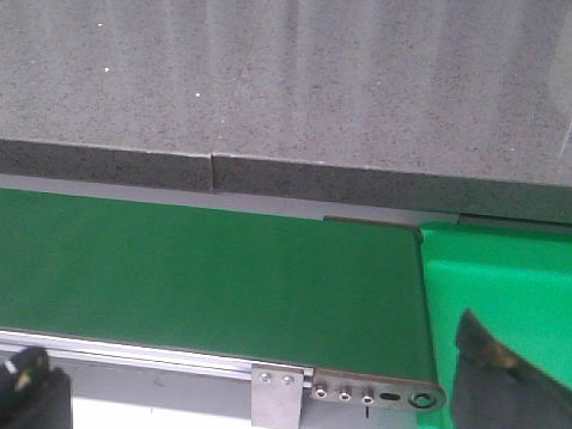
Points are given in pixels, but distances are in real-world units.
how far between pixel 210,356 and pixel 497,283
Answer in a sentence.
The estimated distance from pixel 497,283 to pixel 210,356 is 290 mm.
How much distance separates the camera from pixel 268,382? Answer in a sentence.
Relative to the camera, pixel 268,382 sits at a depth of 382 mm.
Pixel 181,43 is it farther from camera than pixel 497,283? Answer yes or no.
Yes
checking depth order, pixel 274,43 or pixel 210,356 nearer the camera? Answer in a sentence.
Pixel 274,43 and pixel 210,356 differ in depth, and the closer of them is pixel 210,356.
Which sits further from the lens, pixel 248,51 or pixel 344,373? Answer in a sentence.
Of pixel 344,373 and pixel 248,51, the one farther from the camera is pixel 248,51.
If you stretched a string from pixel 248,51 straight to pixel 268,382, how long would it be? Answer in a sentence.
A straight line from pixel 248,51 to pixel 268,382 would be 431 mm long.
